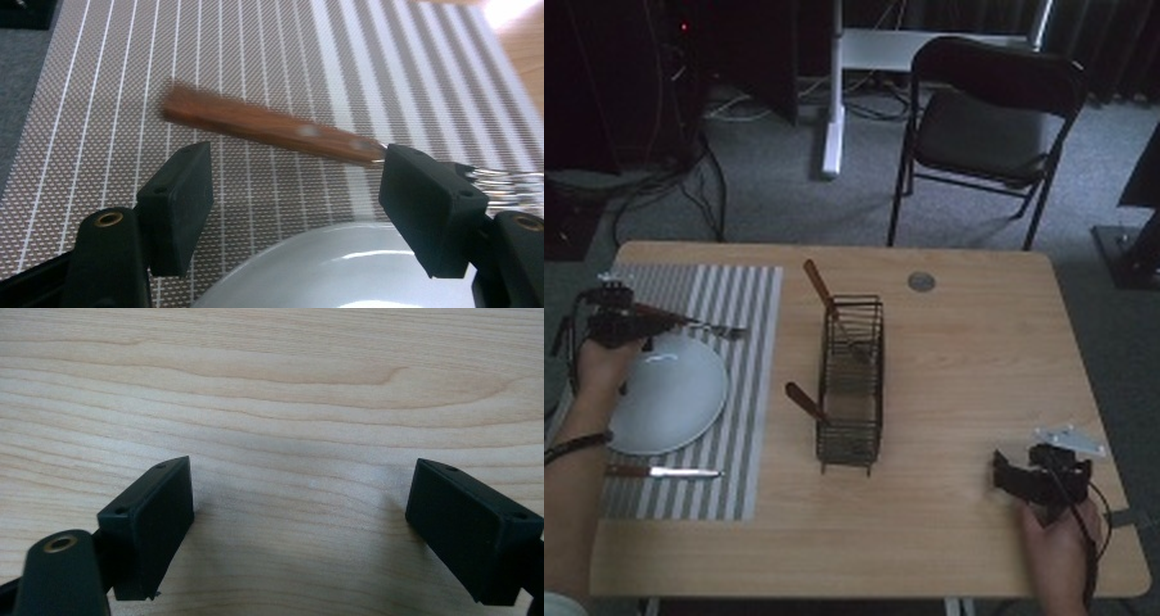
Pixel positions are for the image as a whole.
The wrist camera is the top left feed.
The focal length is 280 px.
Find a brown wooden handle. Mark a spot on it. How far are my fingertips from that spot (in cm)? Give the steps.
Where the fingertips would meet: pixel (296, 173), depth ~ 11.4 cm
Brown wooden handle: pixel (270, 128), depth ~ 14.2 cm
Forward = object depth - fingertip depth = 14.2 - 11.4 = 2.8 cm
Right of the fingertips ~ -1.1 cm
Down from the fingertips ~ -2.0 cm
Total distance = sqrt(forward**2 + right**2 + down**2) = sqrt(2.8**2 + (-1.1)**2 + (-2.0)**2) = 3.6 cm
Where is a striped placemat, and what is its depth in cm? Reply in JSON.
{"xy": [192, 63], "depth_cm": 15.9}
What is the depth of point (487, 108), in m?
0.181
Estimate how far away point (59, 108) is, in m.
0.136
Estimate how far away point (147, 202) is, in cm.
6.7
